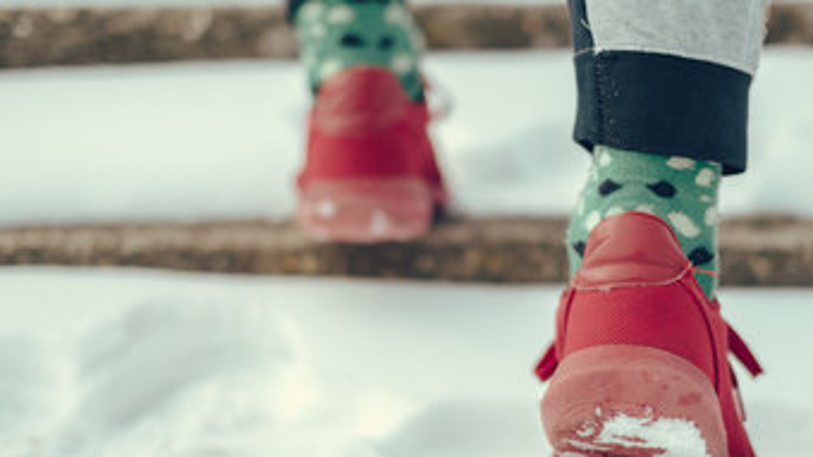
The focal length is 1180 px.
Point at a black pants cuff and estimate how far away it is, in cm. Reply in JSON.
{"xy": [663, 106], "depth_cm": 55.8}
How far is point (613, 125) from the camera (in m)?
0.573
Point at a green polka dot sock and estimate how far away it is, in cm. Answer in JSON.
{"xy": [656, 197], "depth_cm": 59.5}
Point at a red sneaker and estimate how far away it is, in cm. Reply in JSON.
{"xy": [644, 388], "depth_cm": 55.3}
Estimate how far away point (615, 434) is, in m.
0.556
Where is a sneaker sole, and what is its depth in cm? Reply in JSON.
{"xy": [639, 441], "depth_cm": 55.6}
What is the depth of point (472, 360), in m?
0.791
